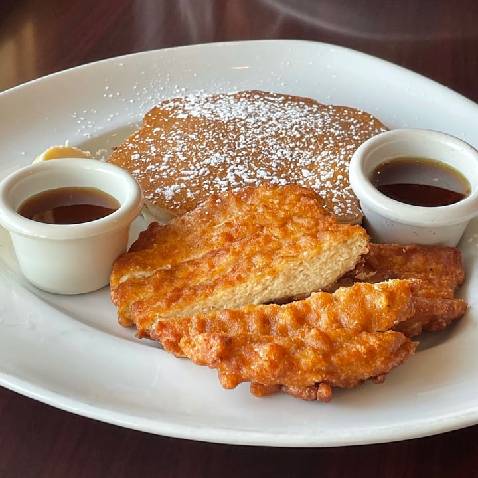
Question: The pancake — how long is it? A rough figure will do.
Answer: 14 cm.

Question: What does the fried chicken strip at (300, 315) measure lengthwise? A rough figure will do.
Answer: 10 cm.

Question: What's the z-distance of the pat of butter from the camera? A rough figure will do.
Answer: 45 cm.

